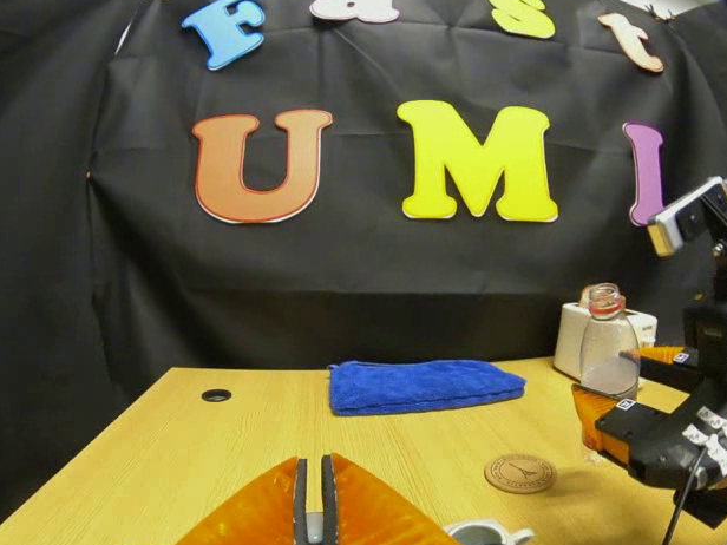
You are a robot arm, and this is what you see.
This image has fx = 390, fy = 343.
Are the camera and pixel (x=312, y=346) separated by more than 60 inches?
No
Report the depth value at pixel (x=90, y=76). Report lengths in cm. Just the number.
62.3
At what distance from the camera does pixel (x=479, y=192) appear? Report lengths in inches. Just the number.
29.2
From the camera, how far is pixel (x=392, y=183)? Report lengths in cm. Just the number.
75.3
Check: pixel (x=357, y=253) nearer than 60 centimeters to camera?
No
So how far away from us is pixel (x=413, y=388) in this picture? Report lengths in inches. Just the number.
22.9
